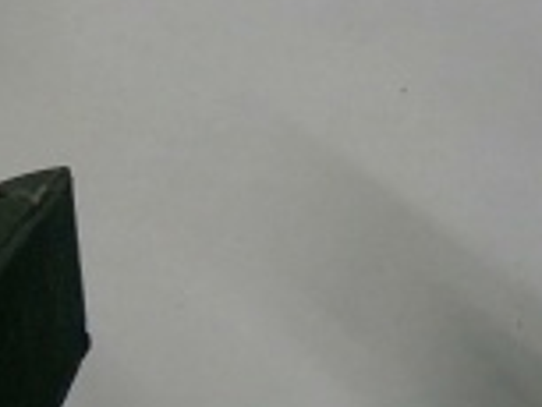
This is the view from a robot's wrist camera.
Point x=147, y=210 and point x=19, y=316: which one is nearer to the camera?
Point x=19, y=316
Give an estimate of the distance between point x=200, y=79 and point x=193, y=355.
7.0 cm
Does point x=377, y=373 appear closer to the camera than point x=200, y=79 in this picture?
Yes
